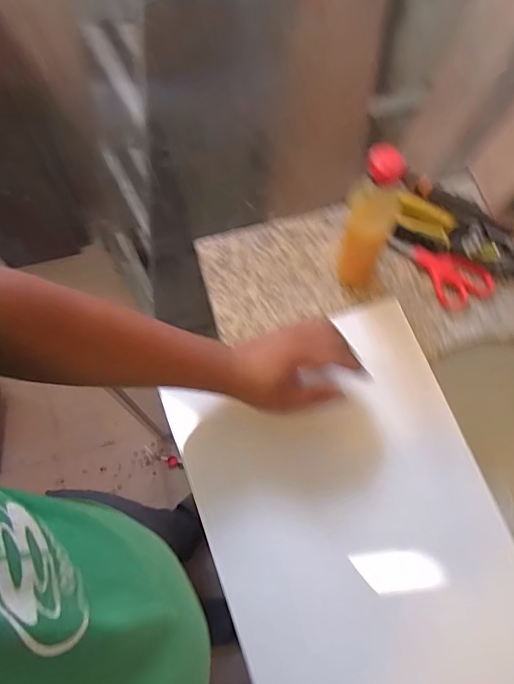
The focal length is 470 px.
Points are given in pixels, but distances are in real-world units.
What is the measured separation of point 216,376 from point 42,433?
1265mm

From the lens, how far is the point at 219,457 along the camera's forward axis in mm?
516

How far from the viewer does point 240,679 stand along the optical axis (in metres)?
1.10

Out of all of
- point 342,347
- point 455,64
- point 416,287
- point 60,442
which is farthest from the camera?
point 60,442

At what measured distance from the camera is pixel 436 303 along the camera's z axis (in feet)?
2.00

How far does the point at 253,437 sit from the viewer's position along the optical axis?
51.7 centimetres

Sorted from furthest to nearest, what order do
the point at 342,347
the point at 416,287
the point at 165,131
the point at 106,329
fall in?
the point at 165,131
the point at 416,287
the point at 342,347
the point at 106,329

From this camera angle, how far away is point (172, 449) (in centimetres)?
139.3

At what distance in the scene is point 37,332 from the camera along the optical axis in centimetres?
42.1

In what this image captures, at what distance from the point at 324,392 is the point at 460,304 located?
23.2cm

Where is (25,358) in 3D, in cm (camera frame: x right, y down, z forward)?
(-20.1, 1.9, 42.7)

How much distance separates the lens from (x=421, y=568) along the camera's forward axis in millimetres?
441

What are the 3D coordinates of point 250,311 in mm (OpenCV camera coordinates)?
(-6, -31, 605)

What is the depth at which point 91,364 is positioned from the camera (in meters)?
0.45

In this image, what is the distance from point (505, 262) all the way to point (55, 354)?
525mm

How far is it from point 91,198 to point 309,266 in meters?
0.94

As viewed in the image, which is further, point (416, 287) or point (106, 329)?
point (416, 287)

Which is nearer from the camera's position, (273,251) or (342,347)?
(342,347)

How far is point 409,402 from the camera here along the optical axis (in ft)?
1.78

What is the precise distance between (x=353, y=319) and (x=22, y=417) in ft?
4.25

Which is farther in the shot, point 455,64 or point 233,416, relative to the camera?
point 455,64

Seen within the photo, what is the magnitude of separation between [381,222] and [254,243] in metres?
0.17

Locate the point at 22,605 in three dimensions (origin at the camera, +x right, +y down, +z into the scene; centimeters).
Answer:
(-11.3, 12.7, 21.5)
